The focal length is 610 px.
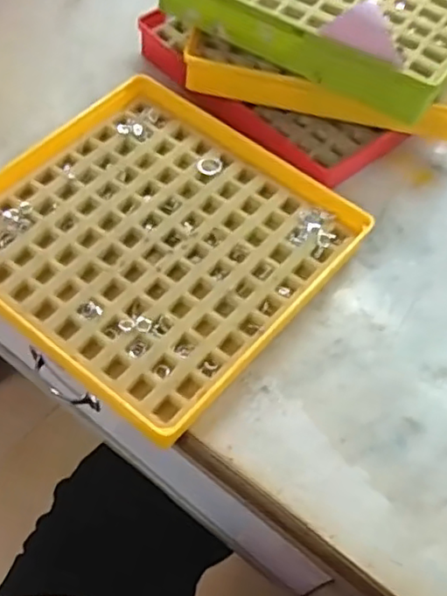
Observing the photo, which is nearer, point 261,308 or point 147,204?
point 261,308

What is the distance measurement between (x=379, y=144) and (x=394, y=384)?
245 millimetres

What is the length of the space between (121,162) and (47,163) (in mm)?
65

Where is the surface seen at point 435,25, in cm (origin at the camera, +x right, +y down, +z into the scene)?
(18.7, -23.7, 60.9)

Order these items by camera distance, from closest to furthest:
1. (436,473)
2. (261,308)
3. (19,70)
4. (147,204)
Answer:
1. (436,473)
2. (261,308)
3. (147,204)
4. (19,70)

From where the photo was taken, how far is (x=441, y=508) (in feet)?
1.409

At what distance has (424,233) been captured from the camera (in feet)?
1.913

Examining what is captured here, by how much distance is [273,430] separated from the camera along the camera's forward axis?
0.451 metres

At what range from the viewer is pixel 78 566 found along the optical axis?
0.600 meters

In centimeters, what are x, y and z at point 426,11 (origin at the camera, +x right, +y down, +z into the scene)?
(18.1, -25.3, 61.9)

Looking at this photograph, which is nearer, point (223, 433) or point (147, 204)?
point (223, 433)

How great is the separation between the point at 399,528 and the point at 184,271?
0.850ft

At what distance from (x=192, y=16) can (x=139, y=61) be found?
11.0 centimetres

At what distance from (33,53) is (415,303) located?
0.477 m

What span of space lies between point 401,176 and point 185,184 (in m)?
0.207

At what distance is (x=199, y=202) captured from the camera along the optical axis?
0.552m

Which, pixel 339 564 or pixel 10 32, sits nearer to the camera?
pixel 339 564

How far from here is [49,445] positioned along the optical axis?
1.201 meters

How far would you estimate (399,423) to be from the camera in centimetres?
46.5

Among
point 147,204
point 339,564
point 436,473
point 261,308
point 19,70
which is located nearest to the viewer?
point 339,564

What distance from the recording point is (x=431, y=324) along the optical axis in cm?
52.4

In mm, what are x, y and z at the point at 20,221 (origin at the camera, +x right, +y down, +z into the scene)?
(-171, -62, 514)

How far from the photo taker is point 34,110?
0.640 m
